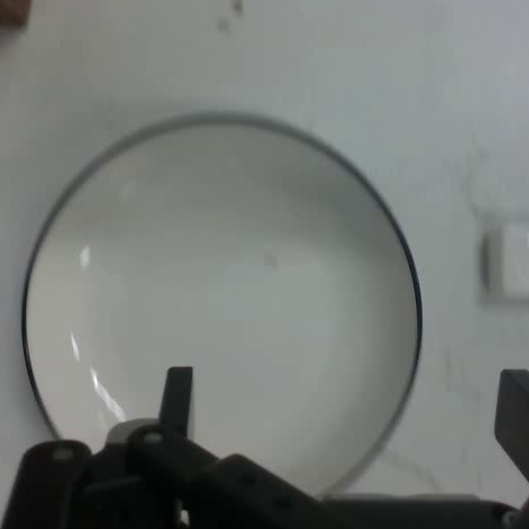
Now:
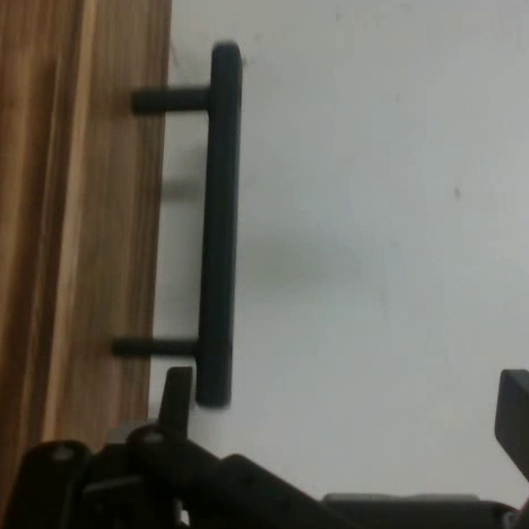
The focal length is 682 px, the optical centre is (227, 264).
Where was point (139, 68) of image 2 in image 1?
out of view
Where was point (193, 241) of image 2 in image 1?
out of view
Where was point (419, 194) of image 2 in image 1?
out of view
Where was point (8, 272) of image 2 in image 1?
out of view
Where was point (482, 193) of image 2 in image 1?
out of view
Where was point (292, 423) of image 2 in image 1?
out of view
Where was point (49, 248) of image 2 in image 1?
out of view
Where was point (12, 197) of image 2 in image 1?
out of view
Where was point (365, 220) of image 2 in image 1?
out of view
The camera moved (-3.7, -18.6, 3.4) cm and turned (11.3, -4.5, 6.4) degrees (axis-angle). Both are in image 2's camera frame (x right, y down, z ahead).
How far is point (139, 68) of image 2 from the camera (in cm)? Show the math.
Match in image 1: out of view, so can't triangulate
Depth by eye ≈ 36.4 cm
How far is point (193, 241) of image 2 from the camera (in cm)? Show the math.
Match in image 1: out of view, so can't triangulate
Depth by eye ≈ 39.1 cm
